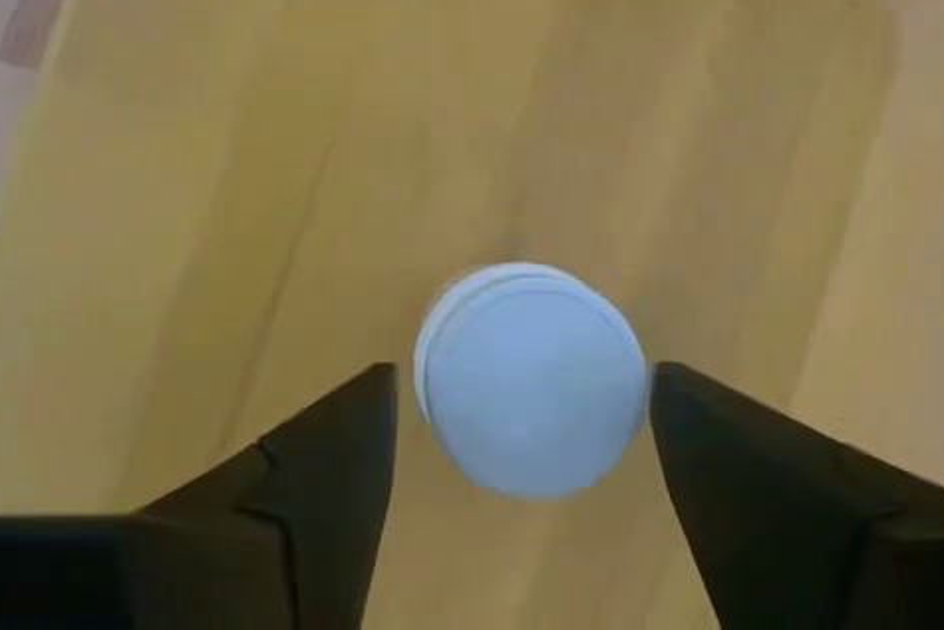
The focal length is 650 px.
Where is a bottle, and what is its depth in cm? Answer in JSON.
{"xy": [533, 378], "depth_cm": 10.1}
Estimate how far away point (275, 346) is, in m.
0.171
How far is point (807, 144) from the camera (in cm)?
17.9
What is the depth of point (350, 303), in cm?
17.2
